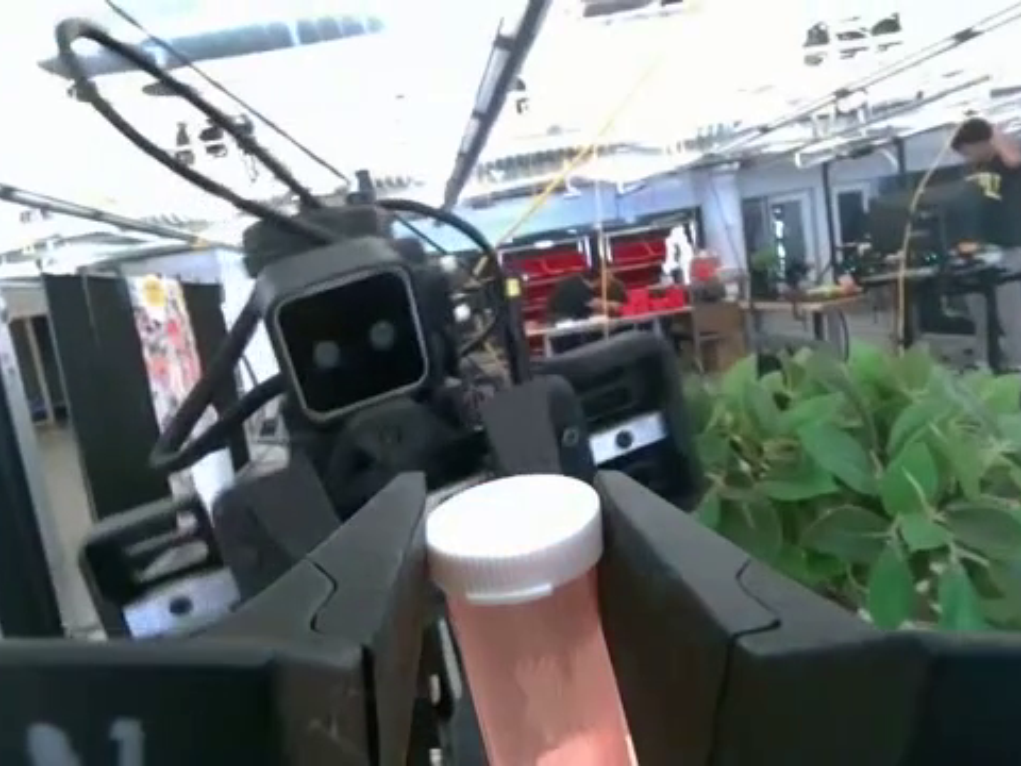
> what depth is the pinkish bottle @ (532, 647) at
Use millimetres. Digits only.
91
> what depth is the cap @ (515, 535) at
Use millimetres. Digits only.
90
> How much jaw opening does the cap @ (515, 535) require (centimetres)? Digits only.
2.3
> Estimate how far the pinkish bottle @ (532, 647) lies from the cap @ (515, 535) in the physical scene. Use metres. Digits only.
0.015
